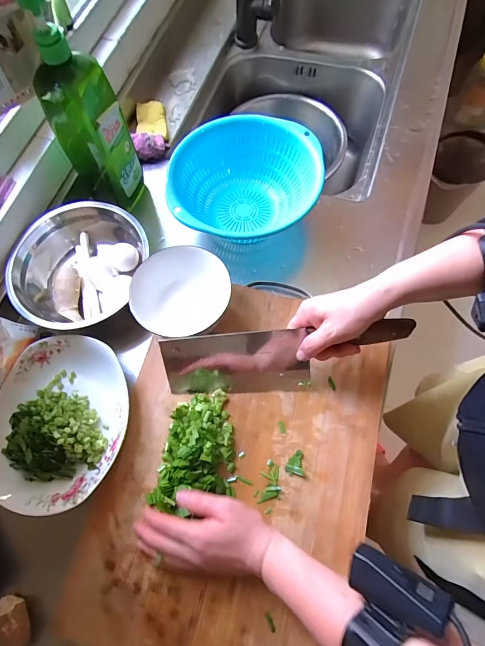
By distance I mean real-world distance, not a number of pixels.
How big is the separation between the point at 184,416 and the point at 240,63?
2.441 ft

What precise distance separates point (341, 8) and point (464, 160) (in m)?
0.637

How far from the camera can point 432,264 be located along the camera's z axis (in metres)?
0.342

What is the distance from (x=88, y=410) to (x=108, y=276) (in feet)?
0.674

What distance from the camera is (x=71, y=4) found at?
658mm

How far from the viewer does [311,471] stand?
0.414 m

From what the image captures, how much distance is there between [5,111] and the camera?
43.8cm

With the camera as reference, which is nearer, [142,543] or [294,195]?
[142,543]

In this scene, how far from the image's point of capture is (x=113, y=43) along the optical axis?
23.71 inches

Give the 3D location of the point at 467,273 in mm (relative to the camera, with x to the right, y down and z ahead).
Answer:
(210, -45, 334)

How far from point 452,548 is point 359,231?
44.7cm

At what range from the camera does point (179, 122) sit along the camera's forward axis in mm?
665

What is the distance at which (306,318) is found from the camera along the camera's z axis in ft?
1.297

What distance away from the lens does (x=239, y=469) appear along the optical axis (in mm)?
416

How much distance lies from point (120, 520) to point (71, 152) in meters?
0.508

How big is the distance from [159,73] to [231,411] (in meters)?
1.099

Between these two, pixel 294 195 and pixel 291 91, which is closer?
pixel 294 195

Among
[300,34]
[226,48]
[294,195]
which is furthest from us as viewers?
[300,34]

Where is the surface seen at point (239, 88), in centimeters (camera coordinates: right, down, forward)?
(-0.9, -53.3, 80.5)

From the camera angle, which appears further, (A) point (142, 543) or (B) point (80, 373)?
(B) point (80, 373)

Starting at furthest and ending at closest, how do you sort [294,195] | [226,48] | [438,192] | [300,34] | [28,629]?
1. [438,192]
2. [300,34]
3. [226,48]
4. [294,195]
5. [28,629]

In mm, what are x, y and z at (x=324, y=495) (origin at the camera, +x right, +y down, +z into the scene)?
(99, 211, 404)

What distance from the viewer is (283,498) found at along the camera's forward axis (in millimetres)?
405
